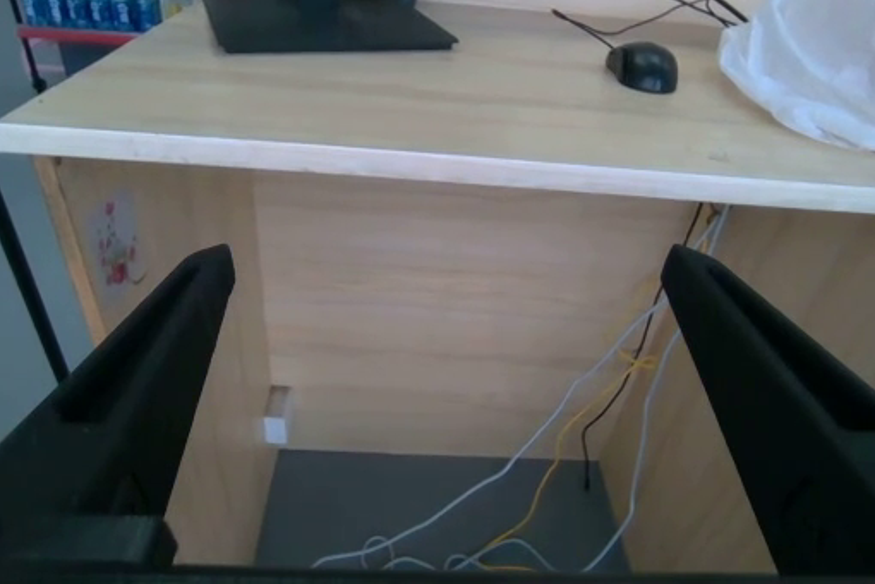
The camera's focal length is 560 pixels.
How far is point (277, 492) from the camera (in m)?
1.185
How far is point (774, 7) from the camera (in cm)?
48.3
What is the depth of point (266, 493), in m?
1.163
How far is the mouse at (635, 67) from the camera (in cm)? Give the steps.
Physical size ≈ 6.0 cm
Opposite edges: (608, 67), (676, 67)
Size in the image = 676 − 608 = 68 px
Distance from the camera = focal length × physical size / size in the image = 560 × 6.0 / 68 = 49.4 cm
